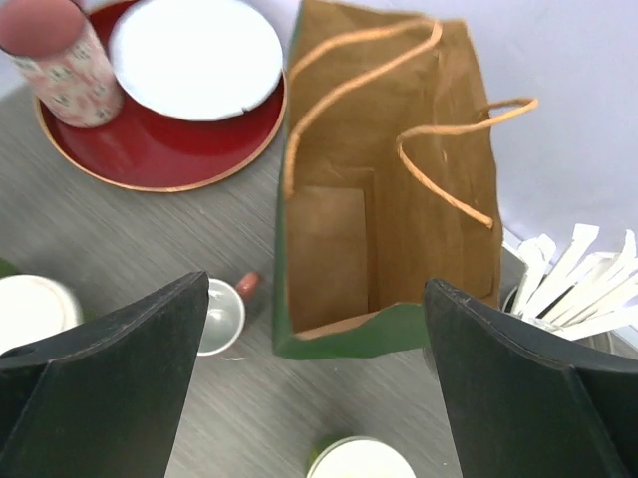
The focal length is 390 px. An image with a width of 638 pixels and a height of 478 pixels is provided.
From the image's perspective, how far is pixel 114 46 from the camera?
46.7 centimetres

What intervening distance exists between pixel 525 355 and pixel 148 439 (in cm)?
9.2

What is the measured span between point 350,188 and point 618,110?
0.892 feet

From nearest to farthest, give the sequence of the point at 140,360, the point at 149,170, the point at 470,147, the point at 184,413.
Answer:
the point at 140,360, the point at 470,147, the point at 184,413, the point at 149,170

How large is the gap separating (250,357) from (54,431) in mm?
375

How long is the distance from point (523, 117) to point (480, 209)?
0.230 metres

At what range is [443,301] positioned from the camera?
0.406 ft

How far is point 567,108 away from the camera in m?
0.367

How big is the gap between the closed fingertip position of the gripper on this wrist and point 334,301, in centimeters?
30.9

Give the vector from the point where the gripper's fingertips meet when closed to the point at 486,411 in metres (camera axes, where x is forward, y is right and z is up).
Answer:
(-0.058, 0.042, -0.023)

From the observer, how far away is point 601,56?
1.046 feet

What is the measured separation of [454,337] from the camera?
11.4 cm

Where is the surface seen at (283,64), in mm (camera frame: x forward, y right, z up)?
(535, -51, 240)

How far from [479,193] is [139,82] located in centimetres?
42.0

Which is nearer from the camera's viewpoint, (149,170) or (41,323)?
(41,323)

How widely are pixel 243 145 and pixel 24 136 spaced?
26.1cm

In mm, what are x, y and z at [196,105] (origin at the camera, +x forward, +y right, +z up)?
(471, -150, 162)

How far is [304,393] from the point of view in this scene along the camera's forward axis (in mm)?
423

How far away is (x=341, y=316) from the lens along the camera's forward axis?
45.0 centimetres

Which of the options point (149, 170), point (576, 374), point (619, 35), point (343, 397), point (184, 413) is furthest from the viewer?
point (149, 170)

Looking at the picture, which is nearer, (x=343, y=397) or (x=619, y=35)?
(x=619, y=35)

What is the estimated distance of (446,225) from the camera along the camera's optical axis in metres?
0.277

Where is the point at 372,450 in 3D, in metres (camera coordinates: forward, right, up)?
(0.300, 0.040, -0.164)

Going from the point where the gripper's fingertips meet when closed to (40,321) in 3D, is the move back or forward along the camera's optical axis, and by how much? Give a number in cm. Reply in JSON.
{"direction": "forward", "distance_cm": 15.3}

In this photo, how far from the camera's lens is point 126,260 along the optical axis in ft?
1.438

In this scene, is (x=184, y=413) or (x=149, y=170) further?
(x=149, y=170)

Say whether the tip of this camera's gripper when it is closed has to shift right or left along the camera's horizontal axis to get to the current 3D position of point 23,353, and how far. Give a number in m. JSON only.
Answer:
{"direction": "left", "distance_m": 0.053}
